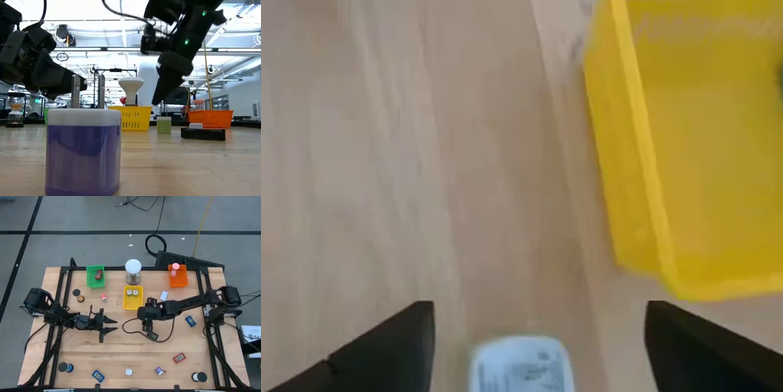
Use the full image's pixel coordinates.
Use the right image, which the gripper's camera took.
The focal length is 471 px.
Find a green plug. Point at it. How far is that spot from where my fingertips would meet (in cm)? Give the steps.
Where the fingertips would meet: pixel (540, 318), depth ≈ 10.9 cm
Green plug: pixel (521, 390), depth ≈ 14.9 cm
Ahead = object depth − fingertip depth = 14.9 − 10.9 = 4.0 cm
Right of the fingertips ≈ -0.2 cm
Down from the fingertips ≈ 3.0 cm
Distance = √(ahead² + right² + down²) = √(4.0² + (-0.2)² + 3.0²) = 5.0 cm
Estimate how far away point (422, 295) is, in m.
0.16
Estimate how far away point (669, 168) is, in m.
0.18
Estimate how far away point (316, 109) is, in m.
0.16
